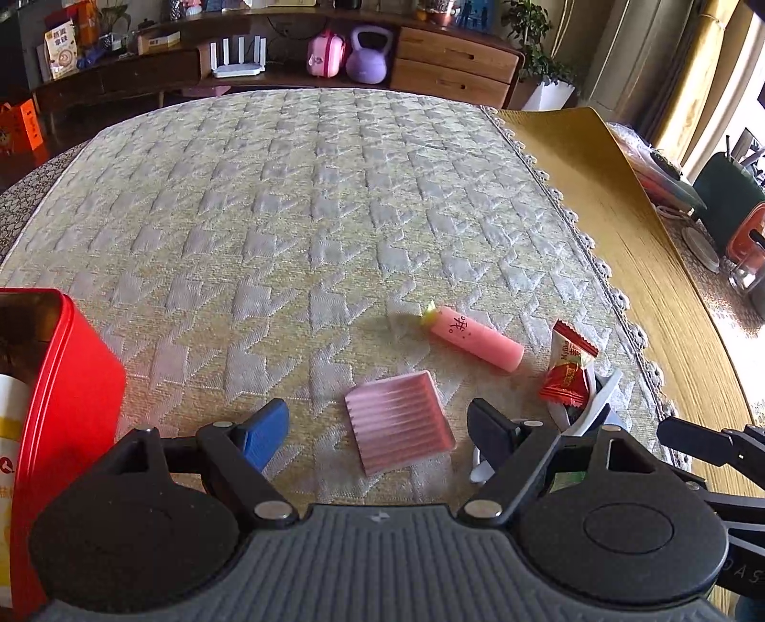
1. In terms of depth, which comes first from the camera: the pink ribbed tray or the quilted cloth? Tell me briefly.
The pink ribbed tray.
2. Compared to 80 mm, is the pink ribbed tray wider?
No.
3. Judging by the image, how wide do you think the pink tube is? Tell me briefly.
Approximately 17 mm.
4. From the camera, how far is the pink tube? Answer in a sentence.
I'd estimate 188 mm.
